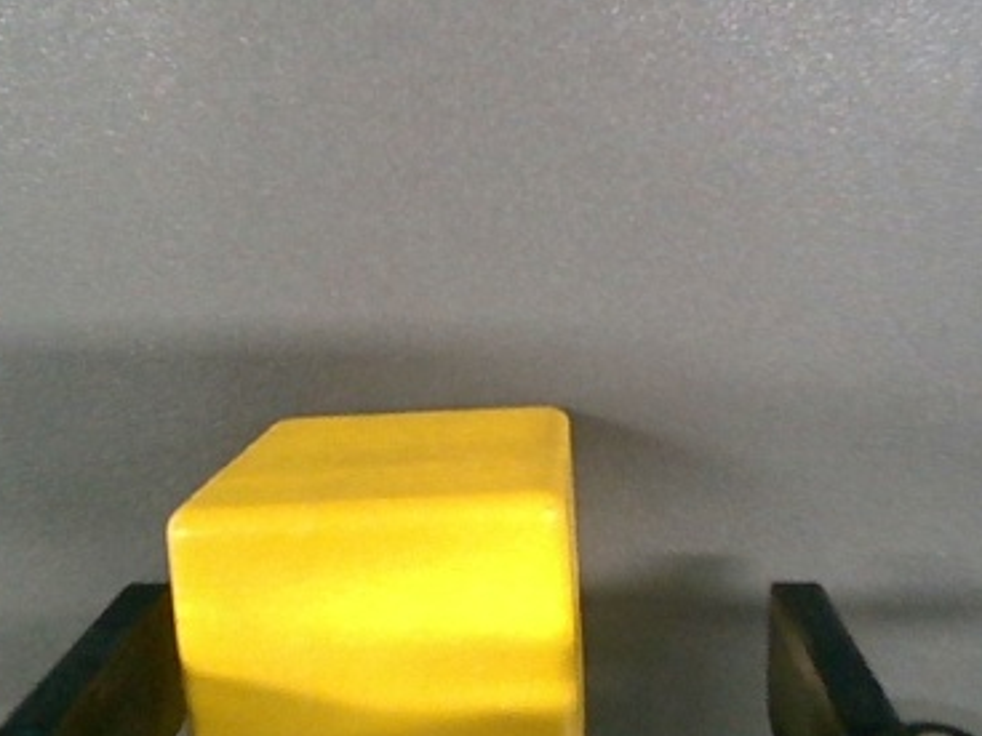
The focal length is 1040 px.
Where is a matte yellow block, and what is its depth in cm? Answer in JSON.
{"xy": [374, 588], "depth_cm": 11.8}
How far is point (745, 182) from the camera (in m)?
0.167
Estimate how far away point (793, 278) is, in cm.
16.8
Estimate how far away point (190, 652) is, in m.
0.119
